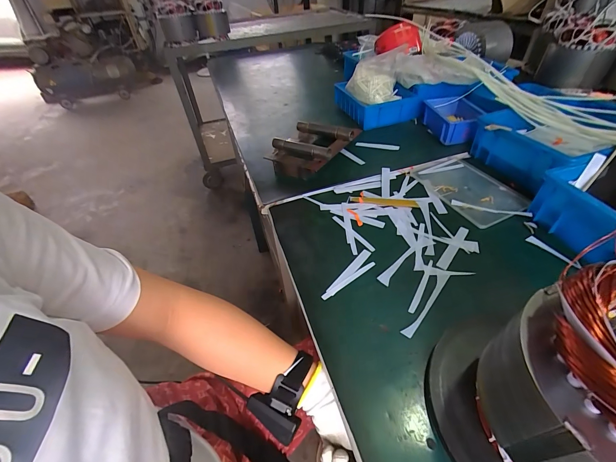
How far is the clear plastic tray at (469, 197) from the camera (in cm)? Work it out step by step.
Endpoints: (421, 164), (509, 218)
Actual size ≈ 19.0 cm
Size in pixels = √((509 − 421)² + (218 − 164)²) = 103 px
Focal length ≈ 290 px
Distance from the camera = focal length × actual size / size in pixels = 290 × 19.0 / 103 = 53.5 cm
